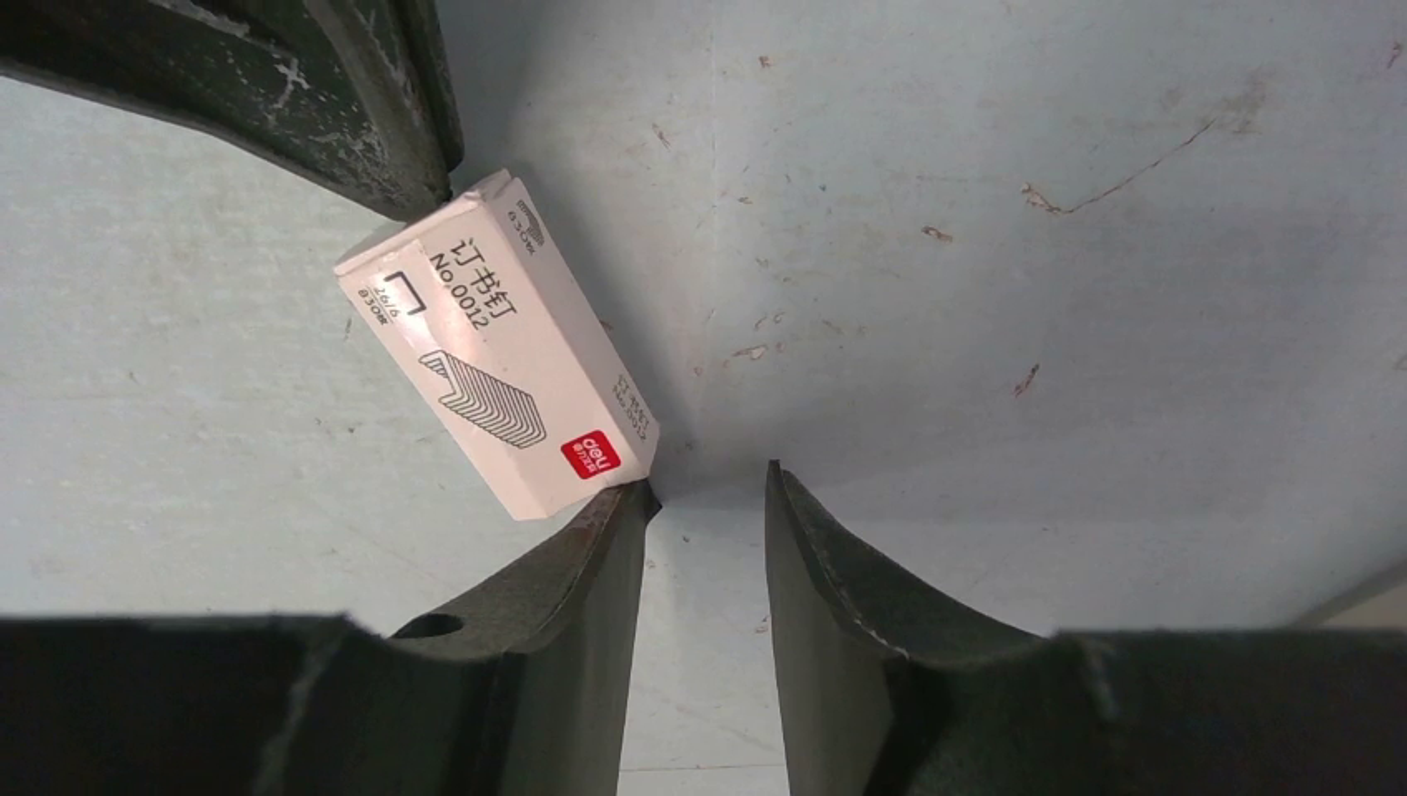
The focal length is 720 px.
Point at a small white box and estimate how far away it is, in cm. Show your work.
Pixel: (462, 289)
Edges: (430, 403), (593, 311)
Apparent span = √((593 − 430)² + (403 − 311)²) = 187 px
True span ≈ 3.1 cm
Depth = focal length × true span / apparent span = 720 × 3.1 / 187 = 11.9 cm
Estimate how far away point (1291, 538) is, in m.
0.164
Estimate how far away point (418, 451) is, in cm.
14.6
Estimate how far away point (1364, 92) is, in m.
0.117
